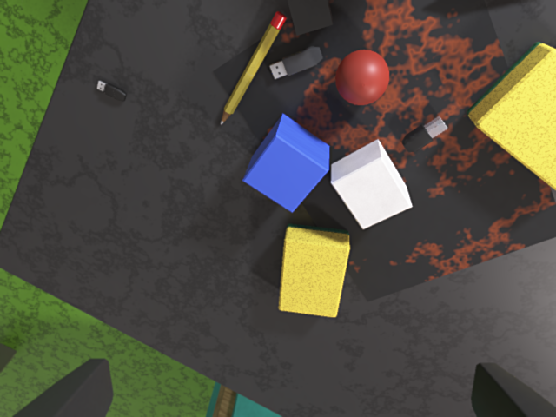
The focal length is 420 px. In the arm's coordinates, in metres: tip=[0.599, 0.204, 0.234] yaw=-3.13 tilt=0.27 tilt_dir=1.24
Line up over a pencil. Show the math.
Pencil: at (254, 64)
Where the gripper would land: (324, 61)
Gap right in the picture ≈ -0.060 m
Gap up in the picture ≈ -0.001 m
Picture right, in the arm's axes = (cos(yaw), sin(yaw)) = (cos(-3.13), sin(-3.13)) = (-1.000, -0.012)
Picture up, in the arm's axes = (-sin(yaw), cos(yaw)) = (0.012, -1.000)
Move = gap right × picture right + gap up × picture up = -0.060 × (-1.000, -0.012) + (-0.001) × (0.012, -1.000) = (0.060, 0.002) m
Target = tip + move = (0.599, 0.204) + (0.060, 0.002) = (0.659, 0.206) m
Distance to move = √(0.060² + 0.002²) = 0.060 m
Lined up to begin with (within 0.02 m)? 0.060 ≥ 0.02, so no
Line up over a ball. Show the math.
Ball: at (362, 77)
Where the gripper would land: (324, 61)
Gap right in the picture ≈ 0.030 m
Gap up in the picture ≈ -0.001 m
Picture right, in the arm's axes = (cos(yaw), sin(yaw)) = (cos(-3.13), sin(-3.13)) = (-1.000, -0.012)
Picture up, in the arm's axes = (-sin(yaw), cos(yaw)) = (0.012, -1.000)
Move = gap right × picture right + gap up × picture up = 0.030 × (-1.000, -0.012) + (-0.001) × (0.012, -1.000) = (-0.030, 0.001) m
Target = tip + move = (0.599, 0.204) + (-0.030, 0.001) = (0.569, 0.205) m
Distance to move = √((-0.030)² + 0.001²) = 0.030 m
Lined up to begin with (within 0.02 m)? 0.030 ≥ 0.02, so no
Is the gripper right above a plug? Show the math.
Plug: at (423, 135)
Where the gripper would land: (324, 61)
Gap right in the picture ≈ 0.088 m
Gap up in the picture ≈ -0.057 m
Picture right, in the arm's axes = (cos(yaw), sin(yaw)) = (cos(-3.13), sin(-3.13)) = (-1.000, -0.012)
Picture up, in the arm's axes = (-sin(yaw), cos(yaw)) = (0.012, -1.000)
Move = gap right × picture right + gap up × picture up = 0.088 × (-1.000, -0.012) + (-0.057) × (0.012, -1.000) = (-0.089, 0.056) m
Target = tip + move = (0.599, 0.204) + (-0.089, 0.056) = (0.510, 0.260) m
Distance to move = √((-0.089)² + 0.056²) = 0.105 m
Lined up (within 0.02 m)? 0.105 ≥ 0.02, so no
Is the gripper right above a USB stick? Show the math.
USB stick: at (297, 62)
Where the gripper would land: (324, 61)
Gap right in the picture ≈ -0.023 m
Gap up in the picture ≈ 0.001 m
Picture right, in the arm's axes = (cos(yaw), sin(yaw)) = (cos(-3.13), sin(-3.13)) = (-1.000, -0.012)
Picture up, in the arm's axes = (-sin(yaw), cos(yaw)) = (0.012, -1.000)
Move = gap right × picture right + gap up × picture up = -0.023 × (-1.000, -0.012) + 0.001 × (0.012, -1.000) = (0.023, -0.001) m
Target = tip + move = (0.599, 0.204) + (0.023, -0.001) = (0.622, 0.203) m
Distance to move = √(0.023² + (-0.001)²) = 0.023 m
Lined up (within 0.02 m)? 0.023 ≥ 0.02, so no
